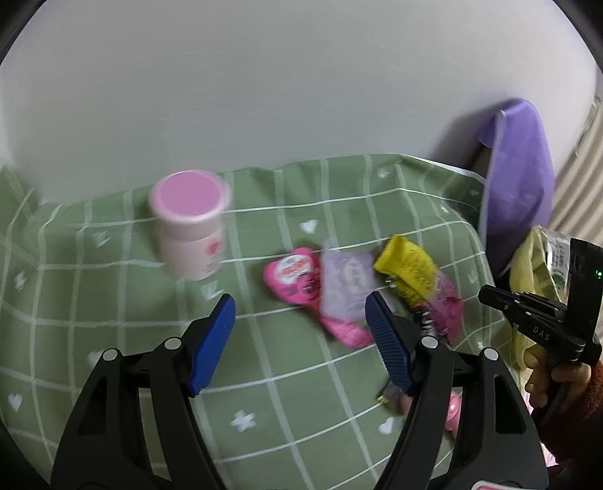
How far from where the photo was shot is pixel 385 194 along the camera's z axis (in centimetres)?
23.6

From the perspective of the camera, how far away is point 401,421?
0.130 m

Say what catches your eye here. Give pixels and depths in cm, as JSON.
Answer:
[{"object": "pale lilac packet", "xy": [347, 285], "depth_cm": 20.0}, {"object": "pink round-ended packet", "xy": [294, 281], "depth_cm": 17.9}, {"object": "yellow-and-magenta packet", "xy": [409, 270], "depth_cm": 19.9}, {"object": "green checked cloth", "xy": [113, 339], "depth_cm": 10.7}, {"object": "pink-lidded jar", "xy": [192, 226], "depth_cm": 13.0}]

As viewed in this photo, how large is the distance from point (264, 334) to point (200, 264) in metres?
0.066

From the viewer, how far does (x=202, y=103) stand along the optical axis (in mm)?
149

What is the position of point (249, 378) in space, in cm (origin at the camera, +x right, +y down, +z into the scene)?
(-3.1, 8.7, 12.9)

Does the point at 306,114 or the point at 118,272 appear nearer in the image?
the point at 118,272

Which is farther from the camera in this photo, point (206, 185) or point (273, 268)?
point (273, 268)

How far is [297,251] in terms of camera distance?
198mm

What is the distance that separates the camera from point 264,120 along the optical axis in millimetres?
180

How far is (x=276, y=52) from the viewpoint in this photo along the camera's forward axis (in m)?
0.133

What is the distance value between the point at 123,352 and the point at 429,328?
0.249 metres

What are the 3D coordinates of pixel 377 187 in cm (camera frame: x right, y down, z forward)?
(8.6, -6.1, 23.8)

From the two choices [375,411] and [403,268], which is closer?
[375,411]

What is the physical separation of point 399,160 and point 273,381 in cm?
25.5

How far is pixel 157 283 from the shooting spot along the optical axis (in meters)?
0.146

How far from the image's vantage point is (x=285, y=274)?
179 millimetres

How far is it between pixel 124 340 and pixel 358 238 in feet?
0.725
